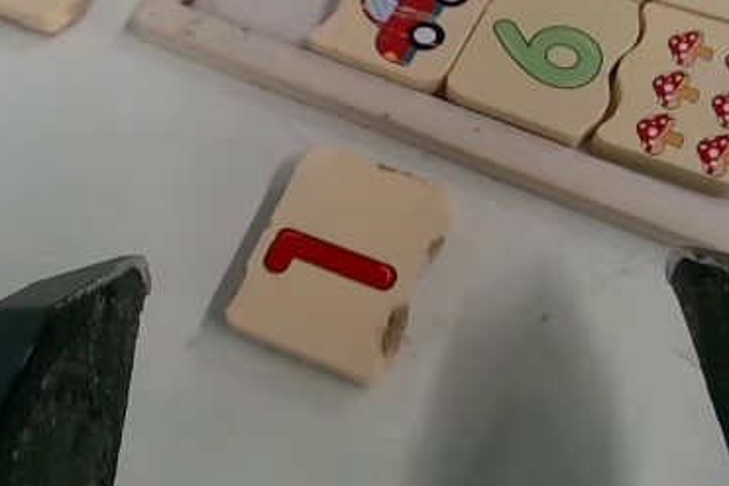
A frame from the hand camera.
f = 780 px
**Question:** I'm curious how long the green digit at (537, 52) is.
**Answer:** 18 mm

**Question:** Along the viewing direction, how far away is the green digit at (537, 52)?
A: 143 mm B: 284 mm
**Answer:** A: 143 mm

